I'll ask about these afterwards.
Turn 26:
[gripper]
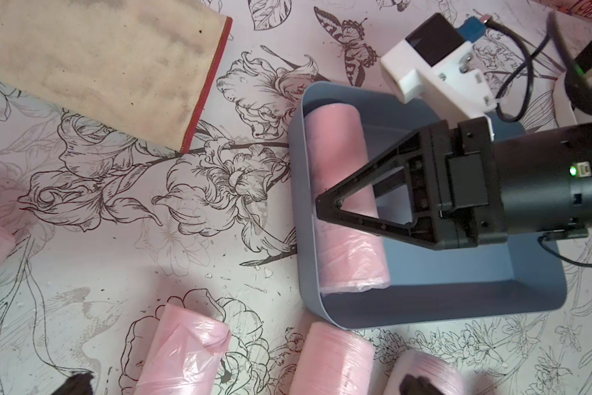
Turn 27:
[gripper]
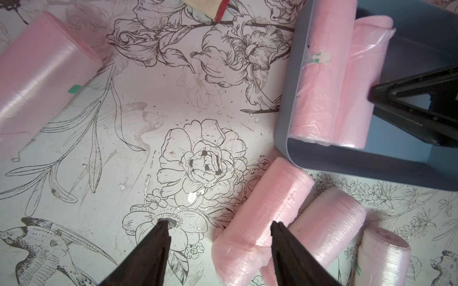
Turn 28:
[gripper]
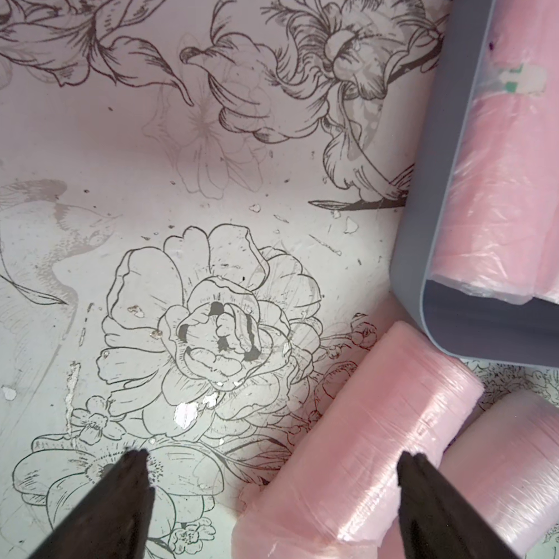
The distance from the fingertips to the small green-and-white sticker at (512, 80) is 0.149 metres.
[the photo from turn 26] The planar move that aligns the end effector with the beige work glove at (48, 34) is 0.143 metres to the left and 0.092 metres up.
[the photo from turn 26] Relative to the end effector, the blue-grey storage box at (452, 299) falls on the right.
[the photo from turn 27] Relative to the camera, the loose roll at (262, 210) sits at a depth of 0.168 metres.
